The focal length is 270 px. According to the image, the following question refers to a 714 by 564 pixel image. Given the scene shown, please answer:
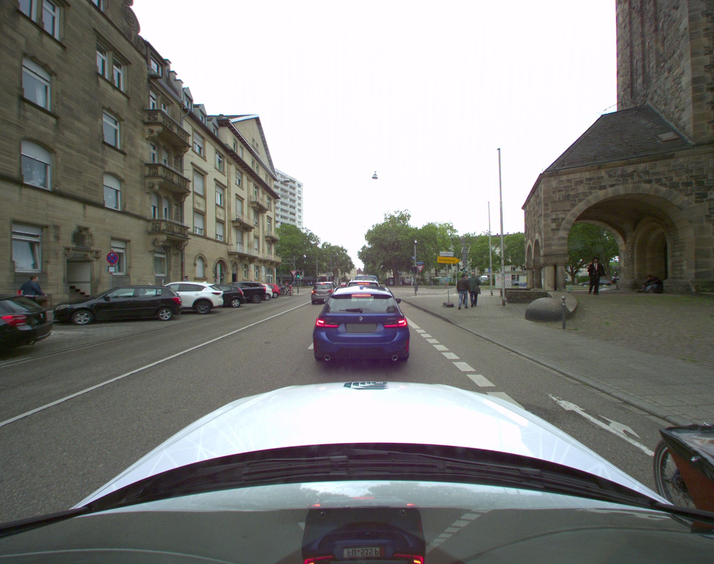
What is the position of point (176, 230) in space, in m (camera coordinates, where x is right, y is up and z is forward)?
(-13.31, 3.56, 19.14)

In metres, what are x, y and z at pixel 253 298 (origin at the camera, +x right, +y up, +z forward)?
(-8.40, -1.36, 20.59)

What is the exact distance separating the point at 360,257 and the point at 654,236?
59846 mm

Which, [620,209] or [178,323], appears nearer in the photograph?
[178,323]

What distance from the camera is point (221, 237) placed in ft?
91.1

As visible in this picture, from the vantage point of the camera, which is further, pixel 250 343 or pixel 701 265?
pixel 701 265

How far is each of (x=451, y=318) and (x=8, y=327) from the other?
11.9 metres

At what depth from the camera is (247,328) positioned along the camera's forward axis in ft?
30.4

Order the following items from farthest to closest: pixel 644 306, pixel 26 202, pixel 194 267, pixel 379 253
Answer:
pixel 379 253 → pixel 194 267 → pixel 26 202 → pixel 644 306

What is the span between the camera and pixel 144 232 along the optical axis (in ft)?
57.6

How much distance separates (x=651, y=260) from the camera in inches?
609

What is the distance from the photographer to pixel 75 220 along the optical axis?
43.7 ft

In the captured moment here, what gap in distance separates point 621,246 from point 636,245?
5.67 feet

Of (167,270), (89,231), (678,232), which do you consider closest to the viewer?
(678,232)

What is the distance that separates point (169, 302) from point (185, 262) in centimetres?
1192

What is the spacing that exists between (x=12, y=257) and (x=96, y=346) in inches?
328

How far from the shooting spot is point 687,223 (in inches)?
463

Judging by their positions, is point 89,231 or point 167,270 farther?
point 167,270

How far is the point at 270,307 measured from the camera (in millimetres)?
17767

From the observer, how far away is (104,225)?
48.6 feet

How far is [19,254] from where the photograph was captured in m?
11.7

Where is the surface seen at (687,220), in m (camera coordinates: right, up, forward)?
(14.28, 2.61, 11.72)

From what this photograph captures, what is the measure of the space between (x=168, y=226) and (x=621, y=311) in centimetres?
2462
